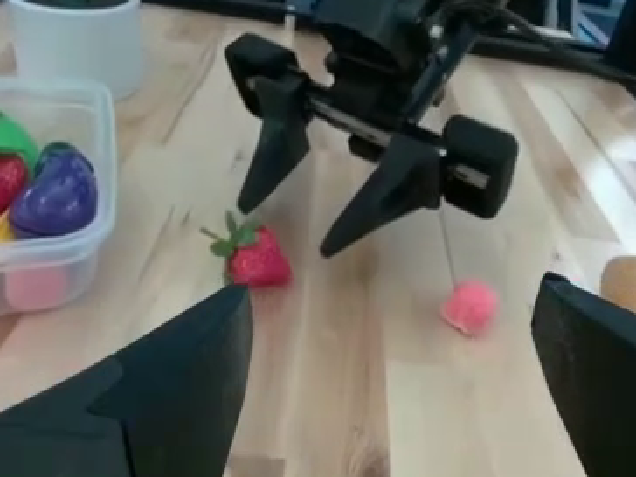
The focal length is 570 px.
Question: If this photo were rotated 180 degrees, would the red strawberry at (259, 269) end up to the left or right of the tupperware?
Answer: left

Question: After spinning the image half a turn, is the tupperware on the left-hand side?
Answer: no

